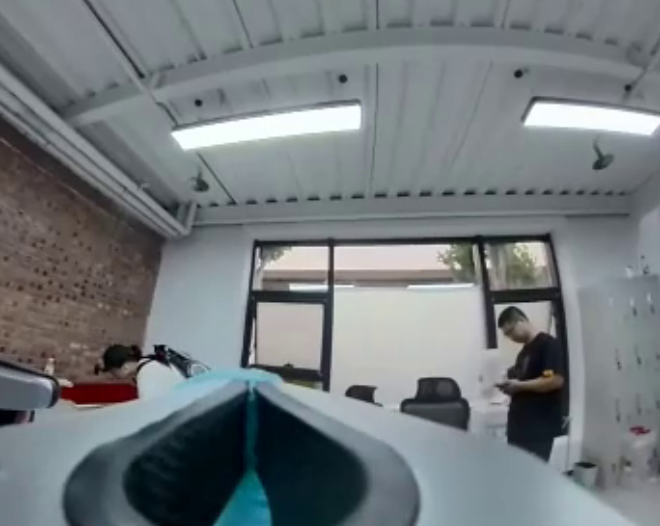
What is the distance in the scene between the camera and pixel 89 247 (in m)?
2.033

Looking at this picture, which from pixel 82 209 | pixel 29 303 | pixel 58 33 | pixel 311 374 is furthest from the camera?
pixel 311 374

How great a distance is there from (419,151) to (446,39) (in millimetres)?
1155

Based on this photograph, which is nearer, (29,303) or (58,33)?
(58,33)

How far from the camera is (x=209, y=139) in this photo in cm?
161.7

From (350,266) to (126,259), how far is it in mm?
2479

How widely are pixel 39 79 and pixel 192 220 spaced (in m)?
2.144

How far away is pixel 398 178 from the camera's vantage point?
110.08 inches

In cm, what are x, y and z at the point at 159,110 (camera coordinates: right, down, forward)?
(-122.0, -113.8, 172.0)

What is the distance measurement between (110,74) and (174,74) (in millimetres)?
518

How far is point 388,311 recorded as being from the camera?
3.245m

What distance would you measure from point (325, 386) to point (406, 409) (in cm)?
118.5

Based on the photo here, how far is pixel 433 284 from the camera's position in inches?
130.10

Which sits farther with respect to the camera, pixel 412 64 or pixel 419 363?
pixel 419 363

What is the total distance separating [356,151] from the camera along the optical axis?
7.850 ft

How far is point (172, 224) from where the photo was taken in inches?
111.13

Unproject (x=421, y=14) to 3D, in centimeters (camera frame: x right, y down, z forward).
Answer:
(56.4, -128.9, 126.6)

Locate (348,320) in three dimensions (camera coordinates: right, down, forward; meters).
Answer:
(0.206, 0.626, 3.207)

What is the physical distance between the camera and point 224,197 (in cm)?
305.1

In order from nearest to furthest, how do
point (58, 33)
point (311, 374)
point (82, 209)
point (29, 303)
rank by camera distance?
point (58, 33), point (29, 303), point (82, 209), point (311, 374)

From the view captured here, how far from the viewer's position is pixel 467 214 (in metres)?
3.089

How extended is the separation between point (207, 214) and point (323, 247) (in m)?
1.439

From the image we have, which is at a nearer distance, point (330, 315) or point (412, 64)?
point (412, 64)
